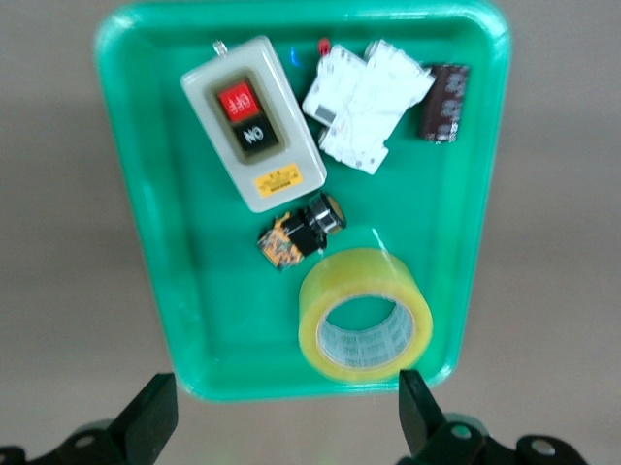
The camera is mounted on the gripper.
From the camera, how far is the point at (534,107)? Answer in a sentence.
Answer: From where the picture was taken, the point at (534,107) is about 11.1 inches away.
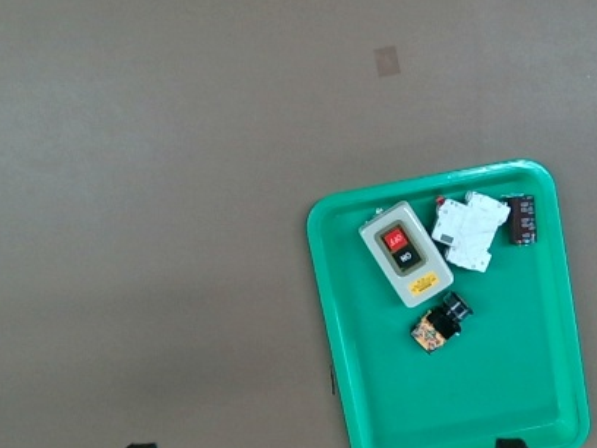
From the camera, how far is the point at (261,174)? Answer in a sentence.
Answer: From where the picture was taken, the point at (261,174) is about 24.6 inches away.
